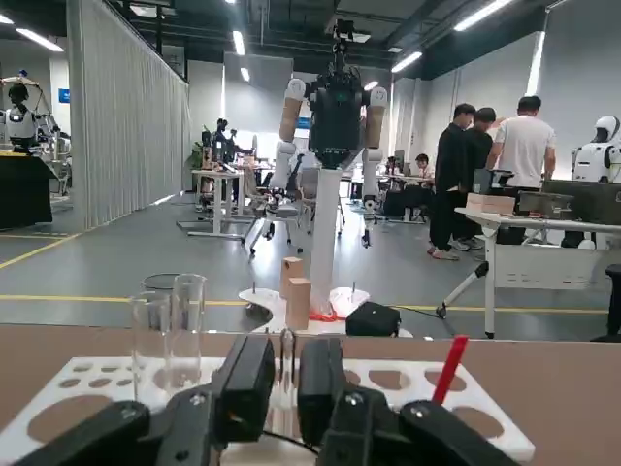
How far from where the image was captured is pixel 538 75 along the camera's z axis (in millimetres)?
5519

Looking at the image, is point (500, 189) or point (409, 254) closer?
point (500, 189)

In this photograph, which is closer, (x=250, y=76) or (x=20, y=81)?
(x=20, y=81)

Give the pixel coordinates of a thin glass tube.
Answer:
(289,361)

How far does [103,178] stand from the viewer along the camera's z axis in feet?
14.504

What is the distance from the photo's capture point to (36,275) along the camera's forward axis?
2.661 metres

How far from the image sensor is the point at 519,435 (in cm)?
16.2

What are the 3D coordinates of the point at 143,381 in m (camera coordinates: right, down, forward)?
(-0.079, 0.067, 0.173)

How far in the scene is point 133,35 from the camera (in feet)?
16.817

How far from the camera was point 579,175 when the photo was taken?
11.842 ft

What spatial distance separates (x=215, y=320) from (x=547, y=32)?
6204 millimetres

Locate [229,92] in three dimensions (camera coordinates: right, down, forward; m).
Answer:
(-1.594, -2.734, 7.093)

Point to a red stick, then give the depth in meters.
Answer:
(447, 367), 0.141 meters

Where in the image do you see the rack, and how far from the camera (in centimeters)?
[87, 392], 17.4 centimeters

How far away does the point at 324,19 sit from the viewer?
22.397 feet

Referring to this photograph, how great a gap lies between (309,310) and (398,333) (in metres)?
0.484

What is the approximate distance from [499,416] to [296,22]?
7.927 m

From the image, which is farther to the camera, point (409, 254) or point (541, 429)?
point (409, 254)

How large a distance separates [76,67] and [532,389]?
472.0 cm

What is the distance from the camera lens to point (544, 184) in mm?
2432
